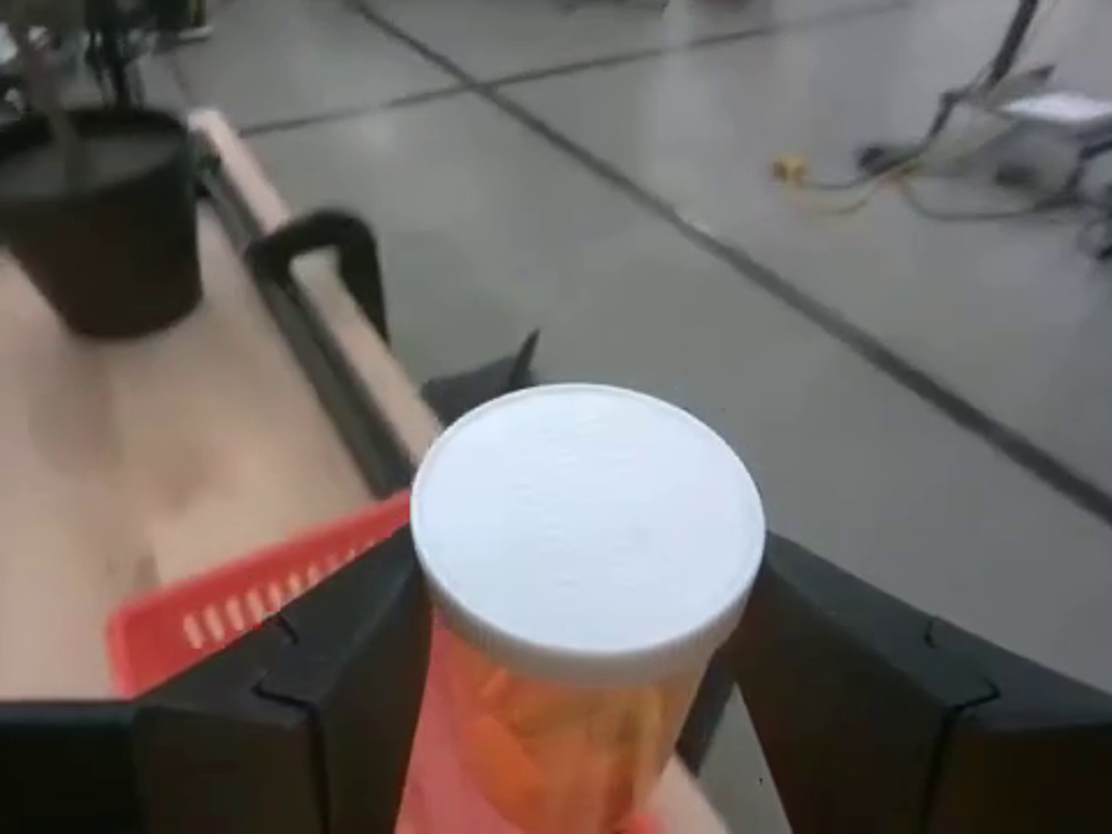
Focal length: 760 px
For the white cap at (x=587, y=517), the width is 4.1 cm.
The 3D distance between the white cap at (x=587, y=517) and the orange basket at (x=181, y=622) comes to 19.3 cm.
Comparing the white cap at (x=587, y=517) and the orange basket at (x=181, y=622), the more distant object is the orange basket.
